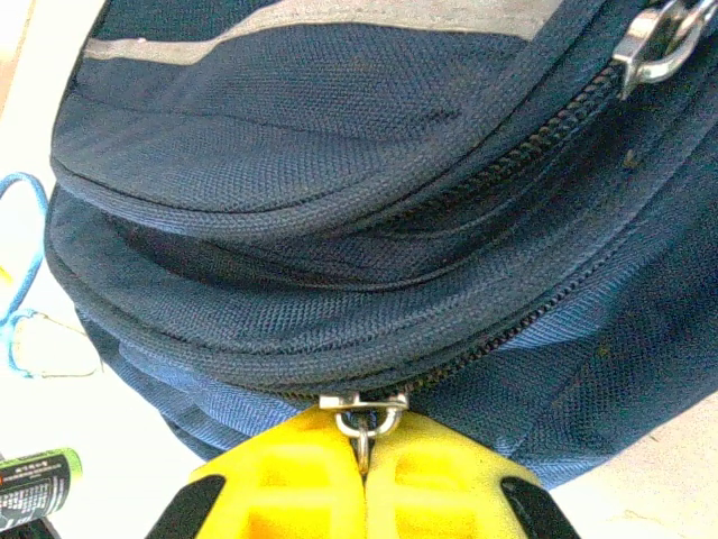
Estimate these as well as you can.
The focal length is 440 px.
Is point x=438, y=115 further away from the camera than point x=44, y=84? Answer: No
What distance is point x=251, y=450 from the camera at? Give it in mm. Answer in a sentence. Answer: I'd say 71 mm.
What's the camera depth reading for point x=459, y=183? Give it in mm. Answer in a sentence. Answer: I'd estimate 66 mm.
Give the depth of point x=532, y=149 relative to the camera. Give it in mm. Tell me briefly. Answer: Roughly 66 mm from the viewpoint.
